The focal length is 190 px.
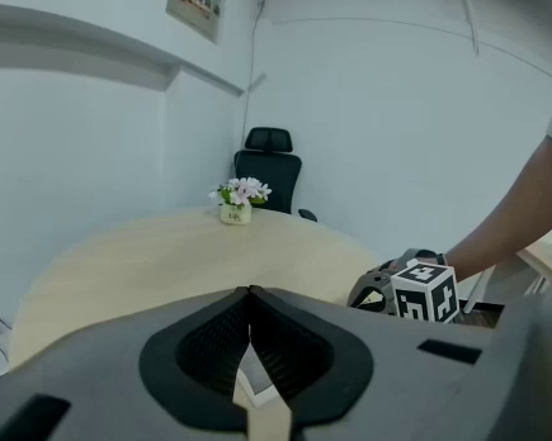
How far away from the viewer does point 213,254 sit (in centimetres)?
52.0

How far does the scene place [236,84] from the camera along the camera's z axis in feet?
3.632

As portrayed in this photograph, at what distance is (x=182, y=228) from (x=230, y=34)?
1.261 m

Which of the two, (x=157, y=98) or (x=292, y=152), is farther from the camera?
(x=292, y=152)

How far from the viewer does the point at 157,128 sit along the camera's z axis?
0.812 m

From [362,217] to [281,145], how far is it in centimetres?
78.4

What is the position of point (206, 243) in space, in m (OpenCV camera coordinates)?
(-0.209, 0.075, 0.560)

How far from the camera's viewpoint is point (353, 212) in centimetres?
139.5

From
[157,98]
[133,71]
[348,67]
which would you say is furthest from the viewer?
[348,67]

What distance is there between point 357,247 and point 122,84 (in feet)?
3.892

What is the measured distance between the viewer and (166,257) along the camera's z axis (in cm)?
45.5

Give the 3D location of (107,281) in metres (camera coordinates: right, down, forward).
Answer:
(-0.359, 0.151, 0.321)

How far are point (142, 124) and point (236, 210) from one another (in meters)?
0.660

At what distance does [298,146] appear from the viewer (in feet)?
4.382

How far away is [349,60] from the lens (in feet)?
3.412

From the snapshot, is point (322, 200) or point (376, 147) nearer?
point (376, 147)

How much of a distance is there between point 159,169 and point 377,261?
1.096 metres

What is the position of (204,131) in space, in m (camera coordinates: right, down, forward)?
(-0.433, -0.557, 1.054)

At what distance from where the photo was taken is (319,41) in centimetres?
103.1

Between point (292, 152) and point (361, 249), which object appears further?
point (292, 152)

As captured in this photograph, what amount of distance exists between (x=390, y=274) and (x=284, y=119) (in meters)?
1.297

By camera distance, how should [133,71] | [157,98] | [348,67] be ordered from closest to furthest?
1. [133,71]
2. [157,98]
3. [348,67]

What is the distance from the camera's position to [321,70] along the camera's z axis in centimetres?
110.9
